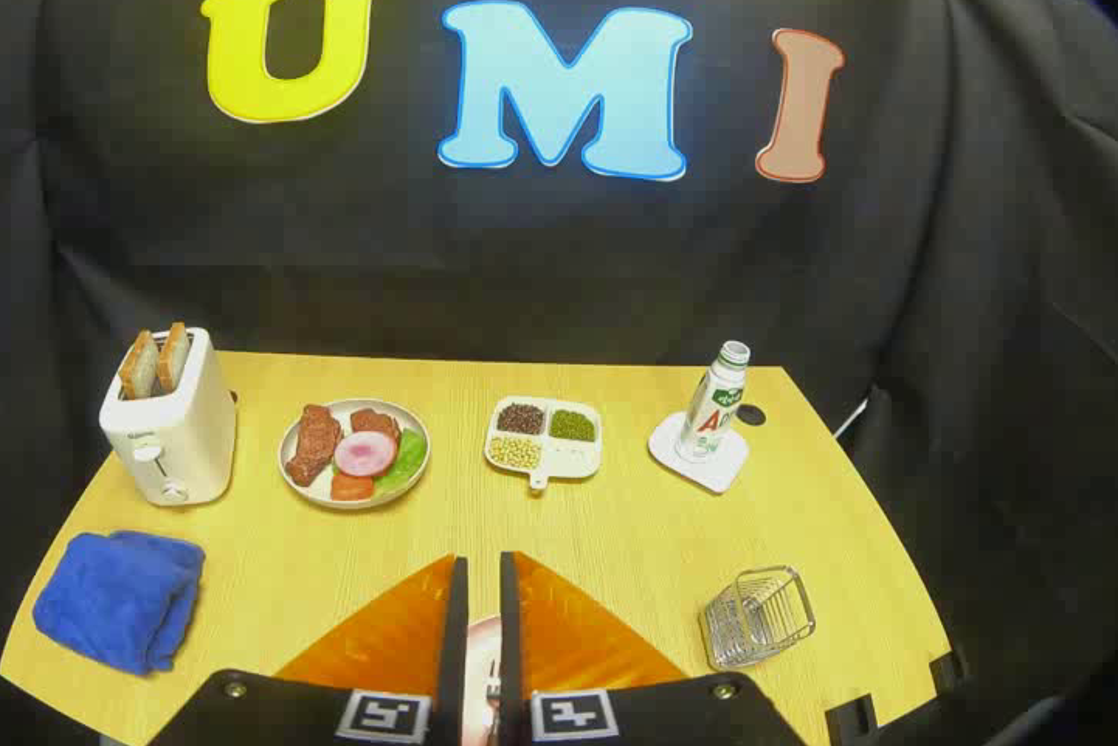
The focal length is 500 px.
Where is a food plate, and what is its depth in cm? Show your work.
Pixel: (568, 458)
Edges: (483, 439), (600, 449)
Size in pixels = sqrt((600 - 483)^2 + (449 - 439)^2) = 117 px
Real size ≈ 16.0 cm
Distance from the camera = focal length * real size / size in pixels = 500 * 16.0 / 117 = 68.4 cm
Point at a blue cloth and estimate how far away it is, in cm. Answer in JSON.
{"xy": [134, 605], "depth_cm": 30.4}
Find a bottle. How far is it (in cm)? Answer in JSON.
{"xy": [720, 391], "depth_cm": 59.5}
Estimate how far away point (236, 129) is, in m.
0.58
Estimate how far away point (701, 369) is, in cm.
89.1
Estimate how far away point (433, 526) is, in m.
0.54
